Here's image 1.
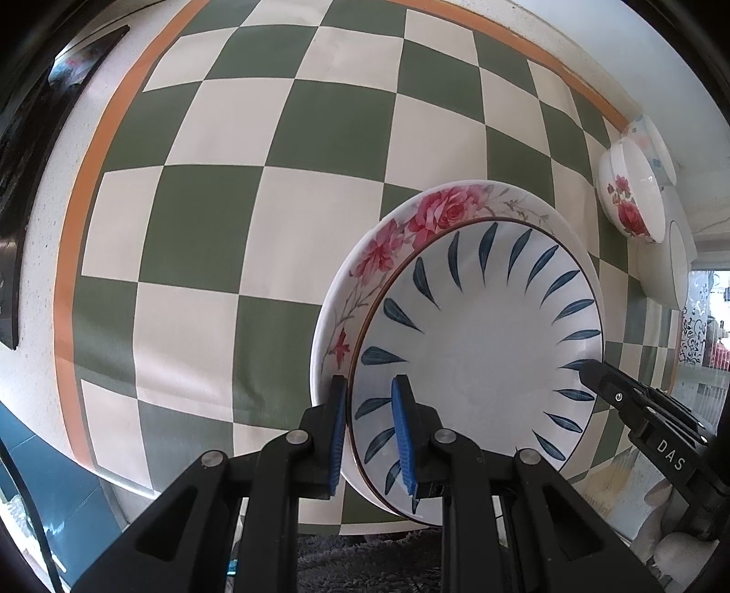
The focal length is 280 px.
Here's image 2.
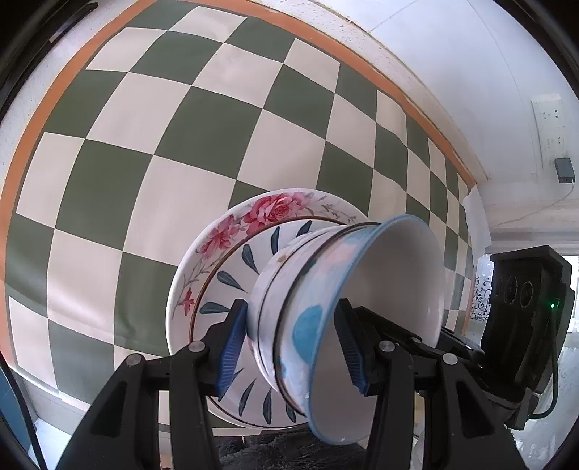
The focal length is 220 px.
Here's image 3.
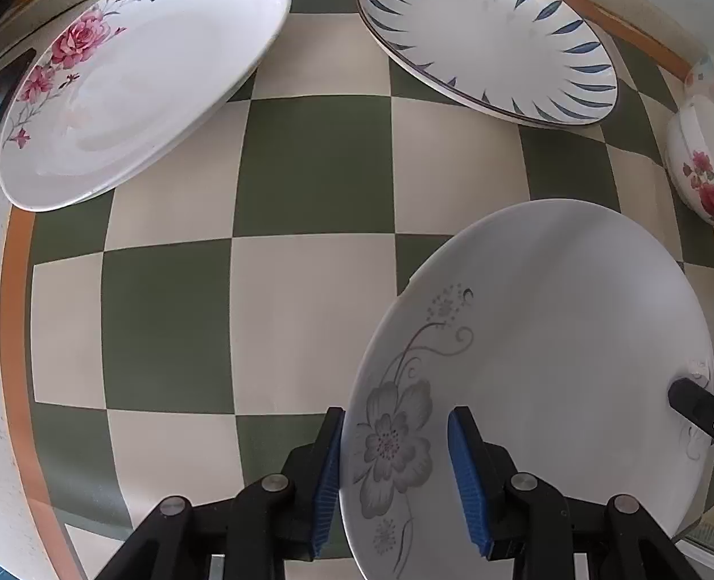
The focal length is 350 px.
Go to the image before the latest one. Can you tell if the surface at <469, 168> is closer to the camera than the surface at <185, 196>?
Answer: no
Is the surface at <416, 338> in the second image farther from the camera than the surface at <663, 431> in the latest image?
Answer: no
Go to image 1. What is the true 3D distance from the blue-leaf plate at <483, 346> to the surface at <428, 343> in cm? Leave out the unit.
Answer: 3.8
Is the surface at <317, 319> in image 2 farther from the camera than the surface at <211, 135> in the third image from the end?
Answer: no
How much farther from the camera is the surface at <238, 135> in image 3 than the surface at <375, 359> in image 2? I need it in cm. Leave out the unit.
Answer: 9.8
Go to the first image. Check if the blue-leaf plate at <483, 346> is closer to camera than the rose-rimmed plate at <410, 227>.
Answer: no
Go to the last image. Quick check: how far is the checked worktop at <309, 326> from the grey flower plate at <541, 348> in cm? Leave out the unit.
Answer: 11.4
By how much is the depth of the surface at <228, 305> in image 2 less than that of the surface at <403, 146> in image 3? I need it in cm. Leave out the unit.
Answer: 3.1
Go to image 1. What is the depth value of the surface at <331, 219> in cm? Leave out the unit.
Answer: 15.5
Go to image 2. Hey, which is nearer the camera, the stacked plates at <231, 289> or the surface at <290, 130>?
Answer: stacked plates at <231, 289>
